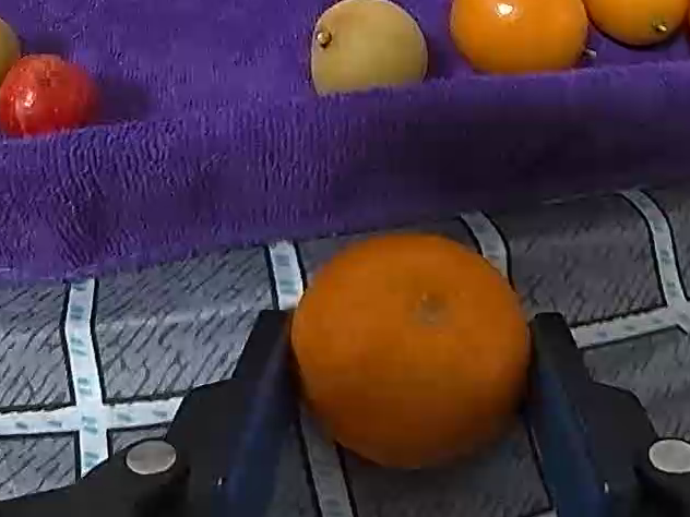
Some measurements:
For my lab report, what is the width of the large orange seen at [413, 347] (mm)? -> Around 39 mm across.
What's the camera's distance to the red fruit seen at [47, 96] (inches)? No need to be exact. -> About 5 in.
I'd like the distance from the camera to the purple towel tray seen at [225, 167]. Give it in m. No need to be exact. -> Roughly 0.11 m from the viewpoint.
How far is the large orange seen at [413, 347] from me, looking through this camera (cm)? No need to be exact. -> Roughly 10 cm from the viewpoint.
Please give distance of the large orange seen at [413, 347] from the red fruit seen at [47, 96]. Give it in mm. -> Looks like 91 mm.
